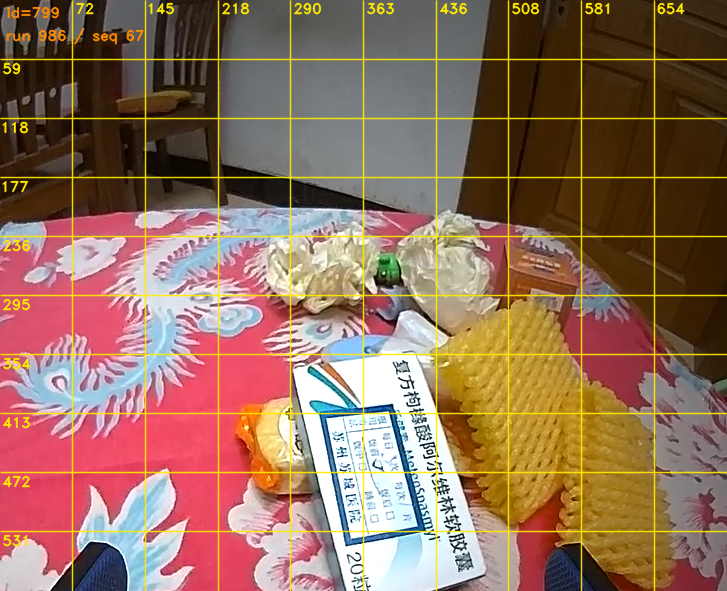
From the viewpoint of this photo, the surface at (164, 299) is 31 cm away.
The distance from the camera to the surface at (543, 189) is 163 cm.
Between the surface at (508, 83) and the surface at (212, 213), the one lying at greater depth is the surface at (508, 83).
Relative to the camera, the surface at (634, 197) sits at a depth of 144 cm.
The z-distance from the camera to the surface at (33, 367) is 24 cm.
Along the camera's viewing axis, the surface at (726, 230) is 127 cm out.
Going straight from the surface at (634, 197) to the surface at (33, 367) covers 165 cm.
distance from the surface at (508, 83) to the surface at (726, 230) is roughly 80 cm
